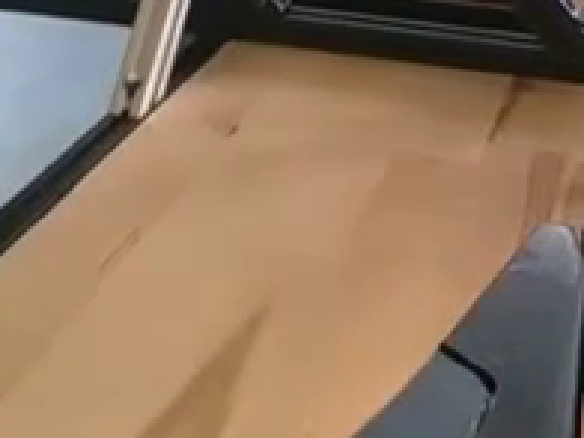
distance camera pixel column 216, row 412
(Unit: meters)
Roughly 0.360 m.
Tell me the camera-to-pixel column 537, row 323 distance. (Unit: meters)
I'd estimate 0.078 m.
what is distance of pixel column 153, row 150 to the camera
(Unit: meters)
About 0.512 m.
